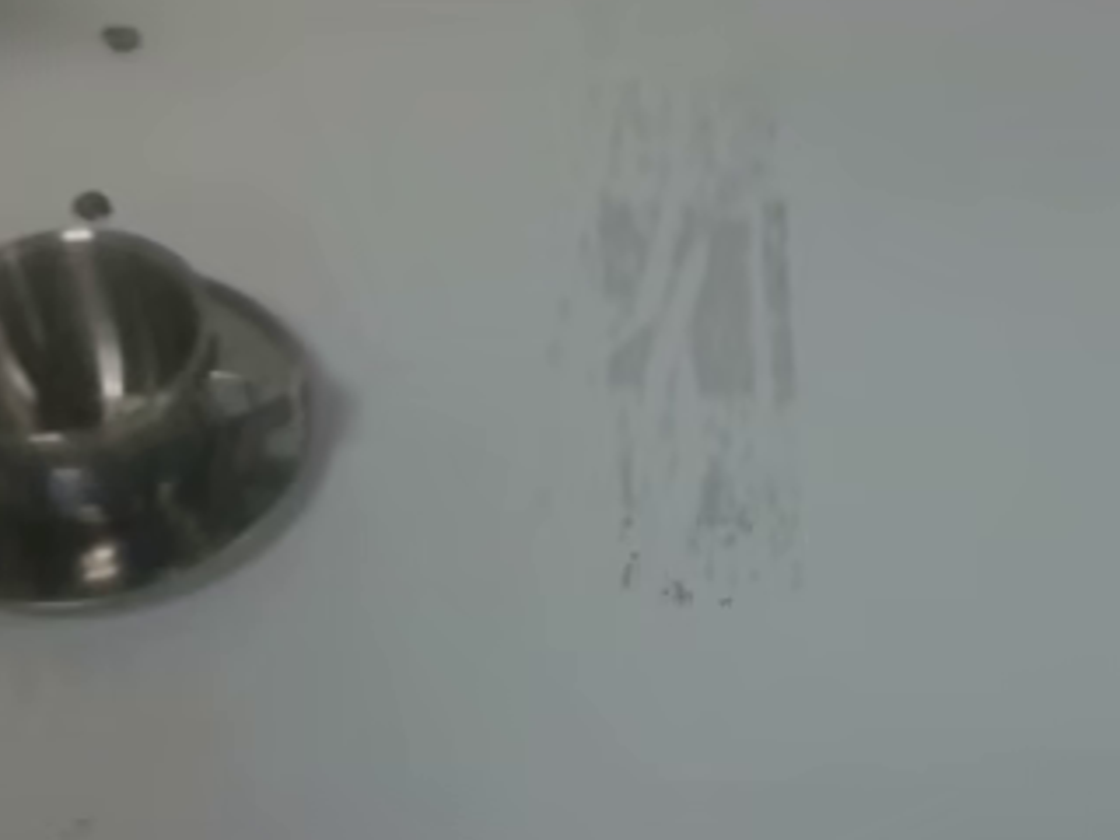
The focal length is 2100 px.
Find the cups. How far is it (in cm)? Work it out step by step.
Position in the image: (68, 344)
Endpoints: (14, 244), (145, 507)
Apparent span = sqrt((145 - 14)^2 + (507 - 244)^2) = 294 px
True span: about 6.2 cm
Distance = focal length * true span / apparent span = 2100 * 6.2 / 294 = 44.3 cm
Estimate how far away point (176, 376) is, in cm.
43.4
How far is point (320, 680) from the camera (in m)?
0.421
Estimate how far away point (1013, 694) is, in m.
0.423
